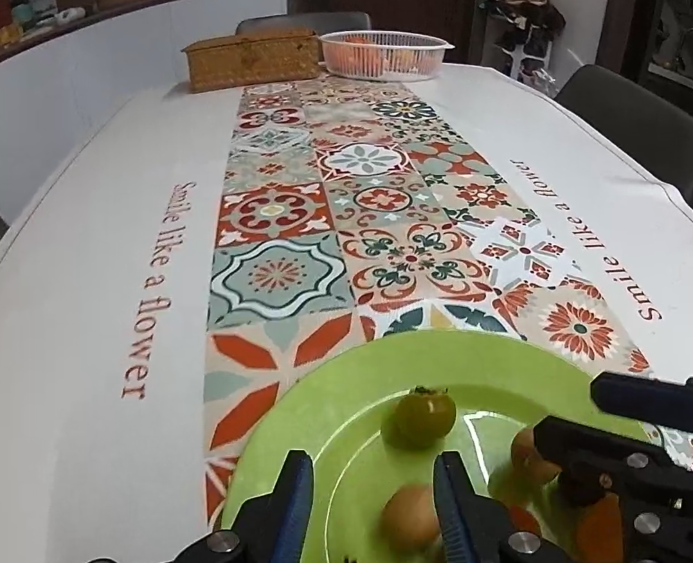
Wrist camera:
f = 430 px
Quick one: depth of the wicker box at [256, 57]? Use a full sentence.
The camera depth at the wicker box at [256, 57] is 73.6 cm.

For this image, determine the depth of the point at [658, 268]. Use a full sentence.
In camera coordinates, the point at [658, 268] has a depth of 32.9 cm.

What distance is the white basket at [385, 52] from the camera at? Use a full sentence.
The estimated depth of the white basket at [385, 52] from the camera is 72.6 cm.

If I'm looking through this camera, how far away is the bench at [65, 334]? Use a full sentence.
The range from the camera to the bench at [65, 334] is 27.1 cm.

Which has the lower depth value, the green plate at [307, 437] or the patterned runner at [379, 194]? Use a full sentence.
Depth-wise, of the green plate at [307, 437] and the patterned runner at [379, 194], the nearer is the green plate.

